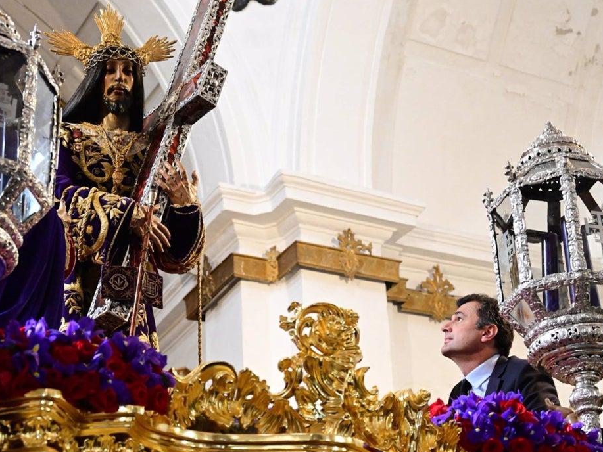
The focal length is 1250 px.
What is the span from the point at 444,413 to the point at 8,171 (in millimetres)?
1502

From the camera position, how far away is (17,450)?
110 inches

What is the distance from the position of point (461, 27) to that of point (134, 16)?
7.95ft

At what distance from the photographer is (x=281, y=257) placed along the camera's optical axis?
27.0ft

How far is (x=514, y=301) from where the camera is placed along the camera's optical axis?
13.8 feet

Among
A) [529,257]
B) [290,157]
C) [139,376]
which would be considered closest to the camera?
[139,376]

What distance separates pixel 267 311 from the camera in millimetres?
8150

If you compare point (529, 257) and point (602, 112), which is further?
point (602, 112)

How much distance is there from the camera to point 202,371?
3251 mm

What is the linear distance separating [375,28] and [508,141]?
4.83ft

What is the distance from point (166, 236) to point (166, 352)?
499cm

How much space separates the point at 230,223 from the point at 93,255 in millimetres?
3897

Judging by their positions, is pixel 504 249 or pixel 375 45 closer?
pixel 504 249

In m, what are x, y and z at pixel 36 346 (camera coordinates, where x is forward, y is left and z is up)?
(2.94, 0.62, -0.28)

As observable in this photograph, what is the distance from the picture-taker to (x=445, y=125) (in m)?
9.38

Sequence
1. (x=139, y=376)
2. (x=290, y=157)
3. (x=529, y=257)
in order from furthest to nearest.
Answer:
(x=290, y=157) → (x=529, y=257) → (x=139, y=376)

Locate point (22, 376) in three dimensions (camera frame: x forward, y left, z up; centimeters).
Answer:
(284, 63, -34)

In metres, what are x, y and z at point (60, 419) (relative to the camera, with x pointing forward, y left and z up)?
(2.84, 0.55, -0.44)

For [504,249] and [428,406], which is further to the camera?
[504,249]

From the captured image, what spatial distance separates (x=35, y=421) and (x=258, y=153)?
231 inches

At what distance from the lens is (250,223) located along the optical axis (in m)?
8.31

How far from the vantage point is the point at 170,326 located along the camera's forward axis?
9112 mm

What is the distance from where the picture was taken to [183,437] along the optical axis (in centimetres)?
309
